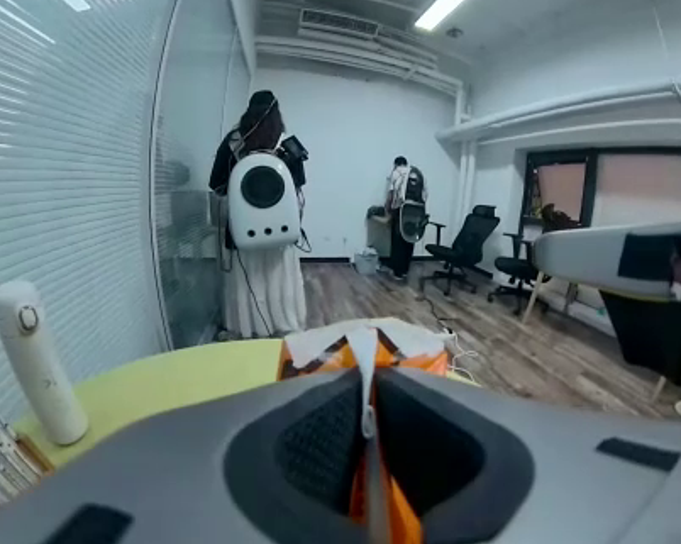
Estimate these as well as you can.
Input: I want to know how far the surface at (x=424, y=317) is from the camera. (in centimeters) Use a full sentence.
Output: From where the picture was taken, the surface at (x=424, y=317) is about 204.3 centimeters away.
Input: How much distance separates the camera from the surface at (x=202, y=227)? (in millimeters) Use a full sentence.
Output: The surface at (x=202, y=227) appears at a camera distance of 1494 millimeters.
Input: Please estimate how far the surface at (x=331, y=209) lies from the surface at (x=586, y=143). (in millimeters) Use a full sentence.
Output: The distance separating the surface at (x=331, y=209) and the surface at (x=586, y=143) is roughly 3026 millimeters.
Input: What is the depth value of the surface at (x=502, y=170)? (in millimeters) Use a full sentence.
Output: The surface at (x=502, y=170) is at a depth of 2652 millimeters.
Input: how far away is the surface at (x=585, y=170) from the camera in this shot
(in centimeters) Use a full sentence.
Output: Looking through the camera, the surface at (x=585, y=170) is about 184.3 centimeters away.
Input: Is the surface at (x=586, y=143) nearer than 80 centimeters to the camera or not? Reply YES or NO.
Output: NO.
